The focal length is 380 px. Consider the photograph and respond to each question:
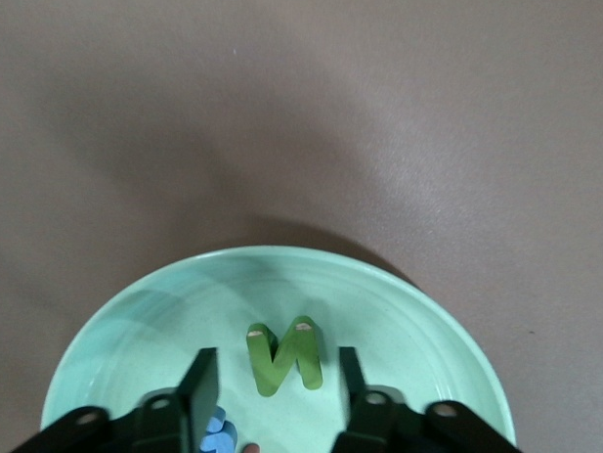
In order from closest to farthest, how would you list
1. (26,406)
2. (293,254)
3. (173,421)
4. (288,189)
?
1. (173,421)
2. (293,254)
3. (288,189)
4. (26,406)

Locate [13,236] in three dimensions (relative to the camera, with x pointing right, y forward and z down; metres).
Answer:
(-0.128, 0.166, 0.004)

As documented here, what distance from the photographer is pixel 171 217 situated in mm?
163

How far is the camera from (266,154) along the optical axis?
15.7 cm

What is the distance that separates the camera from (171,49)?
0.150 metres

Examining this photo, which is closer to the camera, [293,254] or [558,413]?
[293,254]

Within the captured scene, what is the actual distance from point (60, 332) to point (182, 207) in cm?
8.5

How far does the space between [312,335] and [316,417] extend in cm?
4.5

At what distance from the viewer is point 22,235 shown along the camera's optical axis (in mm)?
166

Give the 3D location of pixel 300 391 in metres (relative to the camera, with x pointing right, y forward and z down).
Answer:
(0.000, 0.173, 0.076)

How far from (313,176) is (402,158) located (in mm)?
37

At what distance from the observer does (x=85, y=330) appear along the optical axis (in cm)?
14.6

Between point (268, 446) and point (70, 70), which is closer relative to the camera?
point (70, 70)

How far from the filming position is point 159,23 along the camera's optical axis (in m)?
0.148

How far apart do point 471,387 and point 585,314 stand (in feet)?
0.206

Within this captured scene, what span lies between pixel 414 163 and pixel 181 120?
0.098m

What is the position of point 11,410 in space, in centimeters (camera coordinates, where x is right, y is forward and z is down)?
(-14.2, 18.3, 9.0)

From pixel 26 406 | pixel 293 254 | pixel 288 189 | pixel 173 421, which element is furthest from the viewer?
pixel 26 406

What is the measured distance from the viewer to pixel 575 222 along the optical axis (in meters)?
0.159

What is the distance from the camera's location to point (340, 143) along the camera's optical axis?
0.156 metres

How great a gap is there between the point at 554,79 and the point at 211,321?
0.173 metres

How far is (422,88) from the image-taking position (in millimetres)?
151

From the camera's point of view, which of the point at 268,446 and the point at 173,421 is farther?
the point at 268,446
